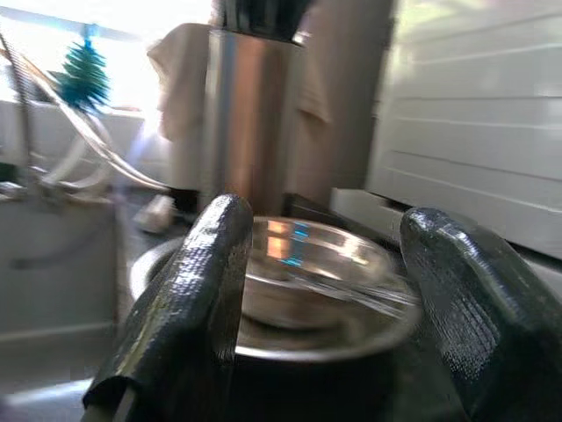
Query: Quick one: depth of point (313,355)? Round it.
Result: 19 centimetres
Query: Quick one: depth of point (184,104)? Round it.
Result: 49 centimetres
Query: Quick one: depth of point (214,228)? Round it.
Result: 8 centimetres
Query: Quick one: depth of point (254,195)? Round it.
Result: 44 centimetres
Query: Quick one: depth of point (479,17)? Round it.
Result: 45 centimetres
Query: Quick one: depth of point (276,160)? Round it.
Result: 44 centimetres
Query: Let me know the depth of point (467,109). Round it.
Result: 46 centimetres
